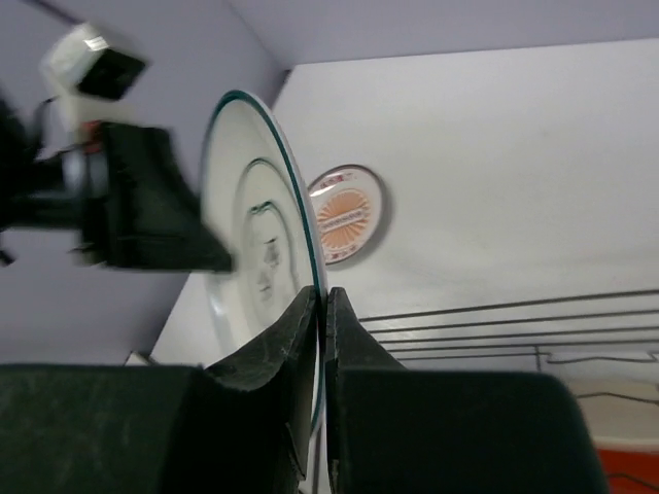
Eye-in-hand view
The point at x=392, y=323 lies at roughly 547 mm from the camera.
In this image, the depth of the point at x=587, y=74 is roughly 530 mm.
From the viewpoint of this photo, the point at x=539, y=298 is 459 mm away.
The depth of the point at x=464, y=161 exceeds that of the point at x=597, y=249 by 138 mm.
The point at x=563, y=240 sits 468 mm from the camera.
